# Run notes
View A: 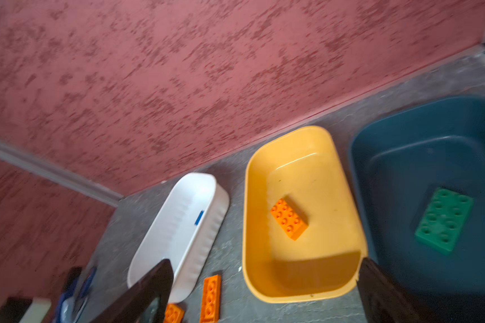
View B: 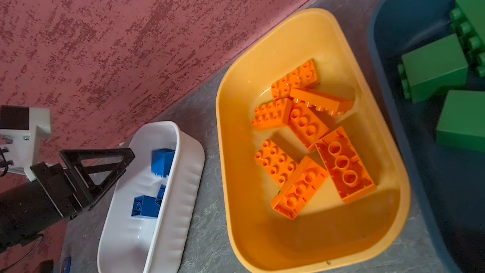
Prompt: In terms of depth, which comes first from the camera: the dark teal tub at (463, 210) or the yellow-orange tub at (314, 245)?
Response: dark teal tub

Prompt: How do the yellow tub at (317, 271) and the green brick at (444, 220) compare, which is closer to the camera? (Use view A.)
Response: green brick

